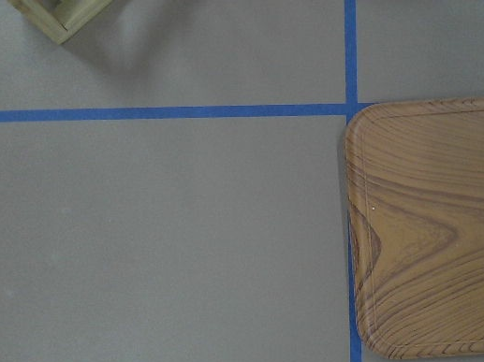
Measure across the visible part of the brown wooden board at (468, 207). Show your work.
Physical span ≈ 21.3 cm
Endpoints: (462, 99), (478, 353)
Span in pixels = √((478 - 462)² + (353 - 99)²) = 255 px
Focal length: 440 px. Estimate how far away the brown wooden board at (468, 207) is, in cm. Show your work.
Depth = focal length × physical span / span in pixels = 440 × 21.3 / 255 = 36.8 cm
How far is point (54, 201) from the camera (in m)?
0.383
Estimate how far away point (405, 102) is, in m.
0.368
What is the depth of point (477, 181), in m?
0.364
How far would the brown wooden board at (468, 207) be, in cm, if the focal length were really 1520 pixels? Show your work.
Depth = focal length × physical span / span in pixels = 1520 × 21.3 / 255 = 127.0 cm
